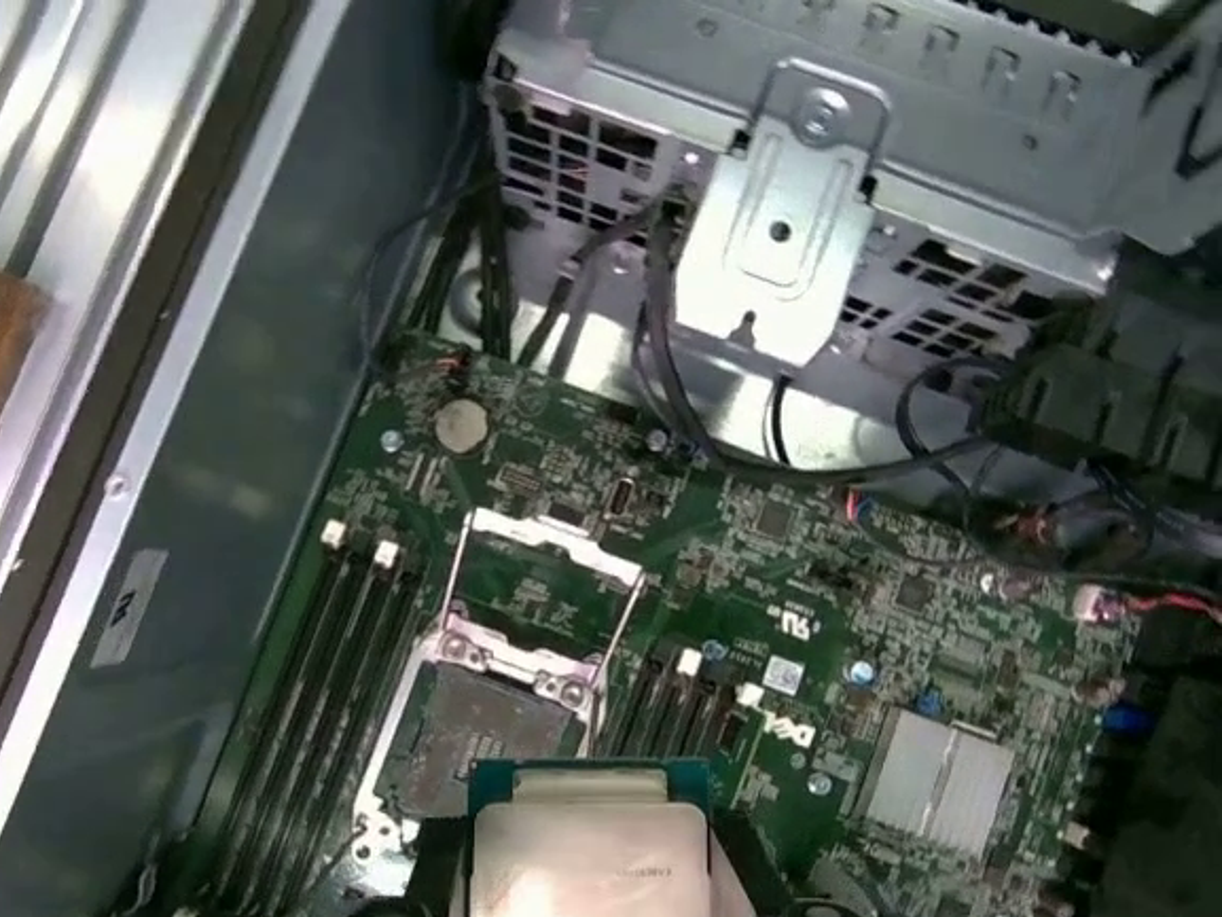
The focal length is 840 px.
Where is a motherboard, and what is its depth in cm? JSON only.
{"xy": [532, 577], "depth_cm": 31.6}
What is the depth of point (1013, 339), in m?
0.289
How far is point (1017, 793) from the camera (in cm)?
30.7
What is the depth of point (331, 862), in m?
0.307
